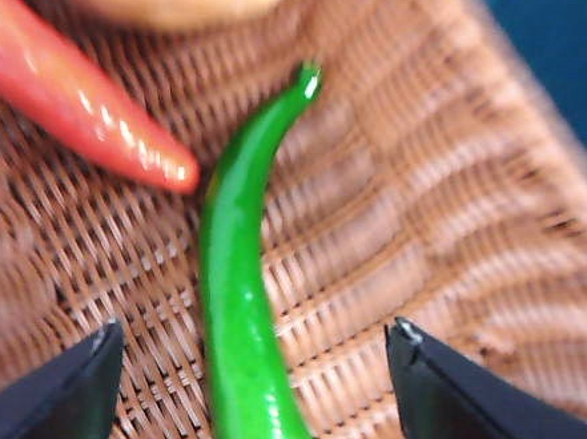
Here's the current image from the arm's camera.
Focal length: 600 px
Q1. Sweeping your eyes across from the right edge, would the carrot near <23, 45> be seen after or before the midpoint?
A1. after

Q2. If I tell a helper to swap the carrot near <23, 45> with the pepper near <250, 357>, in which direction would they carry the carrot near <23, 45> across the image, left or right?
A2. right

